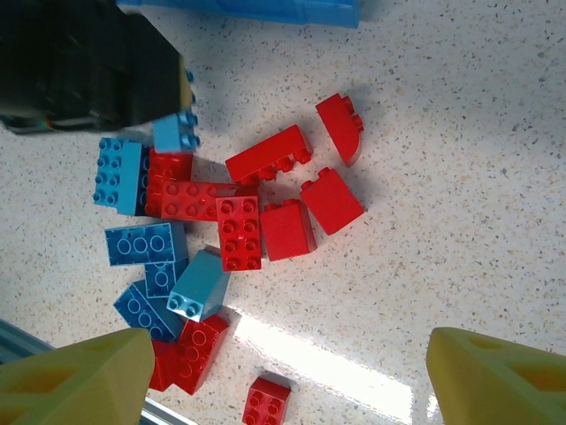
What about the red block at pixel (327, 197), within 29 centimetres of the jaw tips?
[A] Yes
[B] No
A
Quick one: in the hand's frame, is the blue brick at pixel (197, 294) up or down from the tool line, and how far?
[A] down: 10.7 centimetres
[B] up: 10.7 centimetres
A
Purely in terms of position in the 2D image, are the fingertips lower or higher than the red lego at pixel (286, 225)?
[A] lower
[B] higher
A
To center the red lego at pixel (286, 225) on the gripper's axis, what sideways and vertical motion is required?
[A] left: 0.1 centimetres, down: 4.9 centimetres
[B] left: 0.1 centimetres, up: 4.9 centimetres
A
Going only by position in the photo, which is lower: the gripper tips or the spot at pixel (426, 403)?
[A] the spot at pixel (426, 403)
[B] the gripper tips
A
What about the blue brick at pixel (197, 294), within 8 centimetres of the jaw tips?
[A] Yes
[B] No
B
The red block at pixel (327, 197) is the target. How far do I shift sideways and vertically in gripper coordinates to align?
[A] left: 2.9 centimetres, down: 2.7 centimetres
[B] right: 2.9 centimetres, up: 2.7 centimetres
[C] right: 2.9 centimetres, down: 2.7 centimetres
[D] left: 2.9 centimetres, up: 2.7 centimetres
C
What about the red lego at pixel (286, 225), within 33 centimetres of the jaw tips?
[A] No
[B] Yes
B
